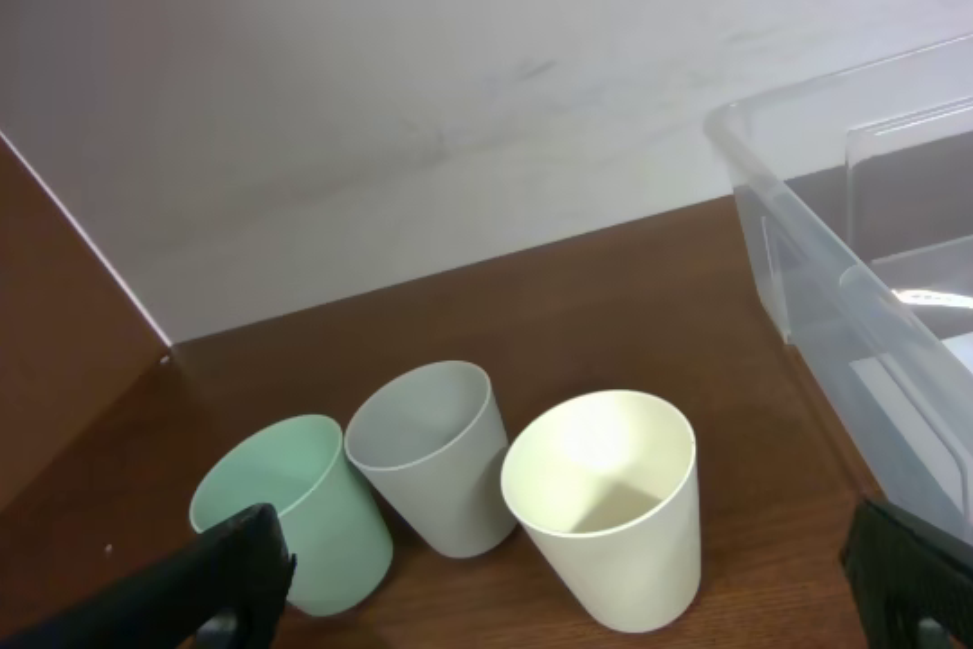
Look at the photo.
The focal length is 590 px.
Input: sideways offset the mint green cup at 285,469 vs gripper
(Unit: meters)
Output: left 0.160 metres
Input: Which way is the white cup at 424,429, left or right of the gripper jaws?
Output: left
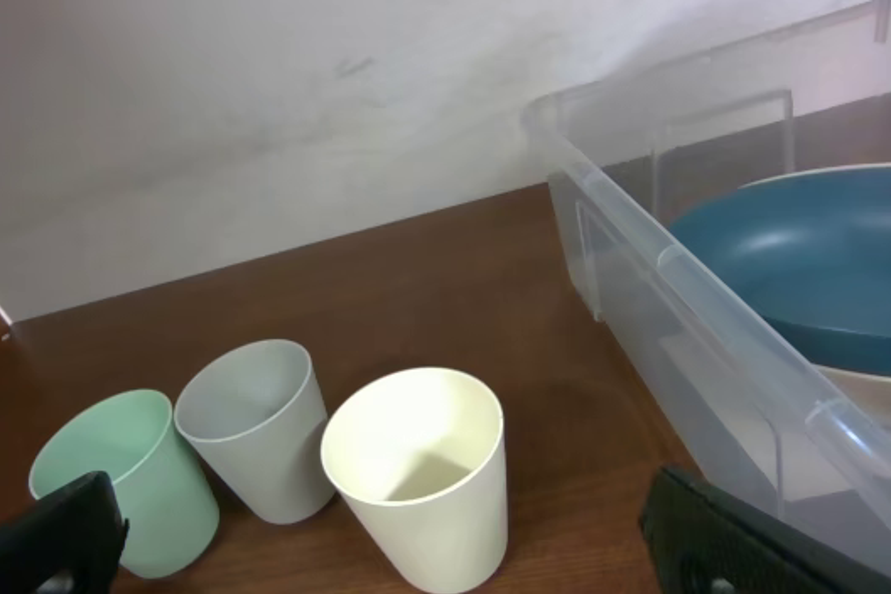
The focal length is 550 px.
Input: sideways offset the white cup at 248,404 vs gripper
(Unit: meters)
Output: left 0.083 metres
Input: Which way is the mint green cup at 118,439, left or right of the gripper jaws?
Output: left
